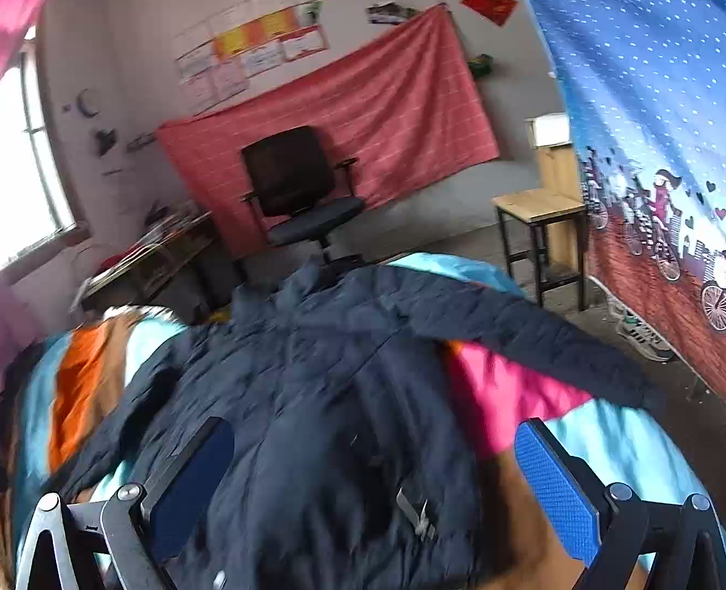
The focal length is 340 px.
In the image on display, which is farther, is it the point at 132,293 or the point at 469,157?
the point at 469,157

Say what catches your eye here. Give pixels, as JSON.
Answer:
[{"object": "blue printed curtain", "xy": [707, 163]}]

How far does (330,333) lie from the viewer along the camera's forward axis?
0.583 m

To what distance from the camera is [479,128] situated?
1.782 meters

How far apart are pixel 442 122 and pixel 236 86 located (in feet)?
4.179

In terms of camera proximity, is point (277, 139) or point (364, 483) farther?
point (277, 139)

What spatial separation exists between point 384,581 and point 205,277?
2.259 m

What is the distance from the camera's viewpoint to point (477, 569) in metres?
0.209

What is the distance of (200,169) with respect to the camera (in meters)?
1.760

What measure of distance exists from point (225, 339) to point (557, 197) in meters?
1.173

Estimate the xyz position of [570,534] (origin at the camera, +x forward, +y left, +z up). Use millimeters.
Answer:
(57, -54, -61)

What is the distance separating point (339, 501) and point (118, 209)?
6.185ft

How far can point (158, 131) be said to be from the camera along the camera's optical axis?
1.627 m

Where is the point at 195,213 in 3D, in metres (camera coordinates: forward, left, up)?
(1.770, 0.994, 0.500)

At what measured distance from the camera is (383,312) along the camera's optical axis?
1.881 feet

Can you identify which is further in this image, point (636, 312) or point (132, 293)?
point (132, 293)

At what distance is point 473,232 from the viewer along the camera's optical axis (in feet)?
6.834

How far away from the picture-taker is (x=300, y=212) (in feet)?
5.872
